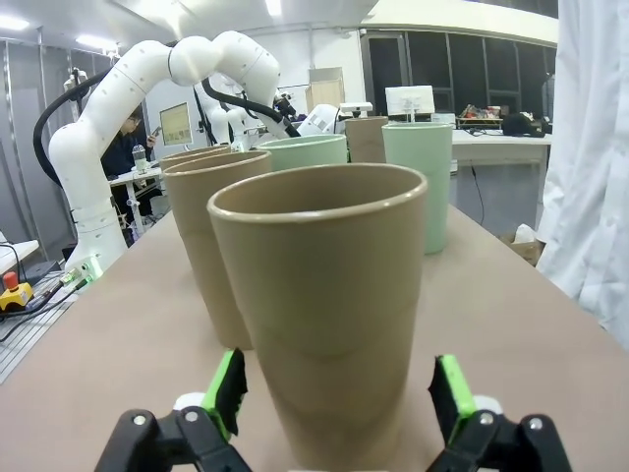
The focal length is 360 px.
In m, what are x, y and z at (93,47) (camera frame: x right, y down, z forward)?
(-3.206, -2.898, 3.834)

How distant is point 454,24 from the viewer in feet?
15.323

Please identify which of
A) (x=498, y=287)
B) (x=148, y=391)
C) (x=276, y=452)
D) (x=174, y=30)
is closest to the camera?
(x=276, y=452)

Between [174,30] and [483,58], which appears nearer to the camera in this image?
[174,30]

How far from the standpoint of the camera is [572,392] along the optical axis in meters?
0.193

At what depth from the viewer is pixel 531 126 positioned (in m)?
1.696

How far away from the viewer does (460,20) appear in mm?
4630

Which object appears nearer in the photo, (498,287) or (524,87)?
(498,287)

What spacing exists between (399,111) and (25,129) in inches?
194.75

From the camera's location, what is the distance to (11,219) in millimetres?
2749

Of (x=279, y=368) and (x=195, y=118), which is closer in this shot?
(x=279, y=368)

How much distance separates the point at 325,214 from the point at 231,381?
66mm

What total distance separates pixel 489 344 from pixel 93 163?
807 millimetres

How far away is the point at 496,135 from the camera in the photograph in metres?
1.755

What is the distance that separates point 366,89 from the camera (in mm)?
5337

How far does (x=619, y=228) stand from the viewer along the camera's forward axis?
335 millimetres

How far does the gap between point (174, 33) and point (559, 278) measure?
222.46 inches

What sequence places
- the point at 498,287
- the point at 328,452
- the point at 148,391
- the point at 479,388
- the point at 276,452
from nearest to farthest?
the point at 328,452, the point at 276,452, the point at 479,388, the point at 148,391, the point at 498,287

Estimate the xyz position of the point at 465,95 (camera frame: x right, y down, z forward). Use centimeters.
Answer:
(254.5, -254.2, 519.6)

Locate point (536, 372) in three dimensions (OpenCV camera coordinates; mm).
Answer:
(171, 97, 223)

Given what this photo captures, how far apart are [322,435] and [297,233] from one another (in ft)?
0.341

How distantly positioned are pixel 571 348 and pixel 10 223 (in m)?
4.262

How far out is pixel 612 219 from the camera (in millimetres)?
345
